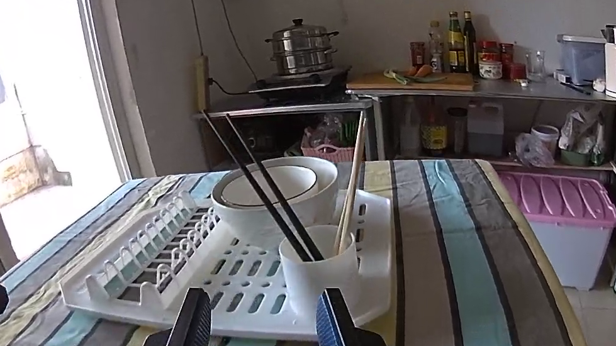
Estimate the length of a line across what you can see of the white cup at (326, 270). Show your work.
Real span: about 6.3 cm
Endpoints: (284, 279), (357, 264)
Span in the image = sqrt((357 - 284)^2 + (279 - 264)^2) = 75 px
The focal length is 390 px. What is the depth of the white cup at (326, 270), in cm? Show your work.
Distance from the camera = focal length * real span / span in the image = 390 * 6.3 / 75 = 32.8 cm
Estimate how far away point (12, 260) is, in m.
1.022
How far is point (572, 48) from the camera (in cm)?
97.6
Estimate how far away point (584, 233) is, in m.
0.965
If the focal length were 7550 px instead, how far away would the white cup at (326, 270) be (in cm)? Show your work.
Distance from the camera = focal length * real span / span in the image = 7550 * 6.3 / 75 = 634.2 cm
